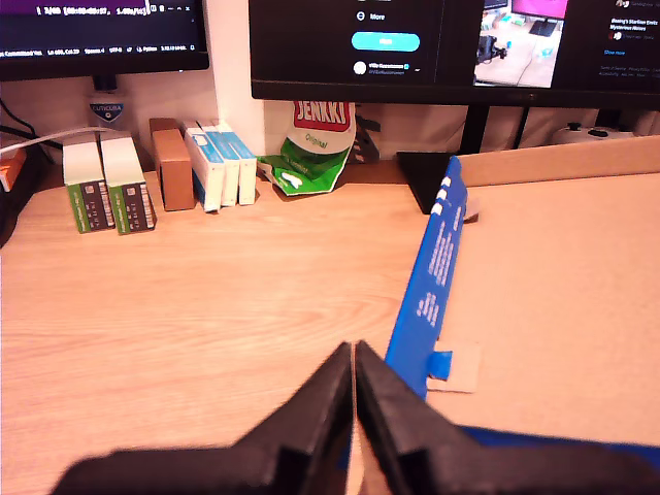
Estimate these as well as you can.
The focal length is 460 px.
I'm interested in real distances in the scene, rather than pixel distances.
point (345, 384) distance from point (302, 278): 28.4 centimeters.
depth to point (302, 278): 38.8 centimeters.
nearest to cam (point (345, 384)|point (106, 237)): Point (345, 384).
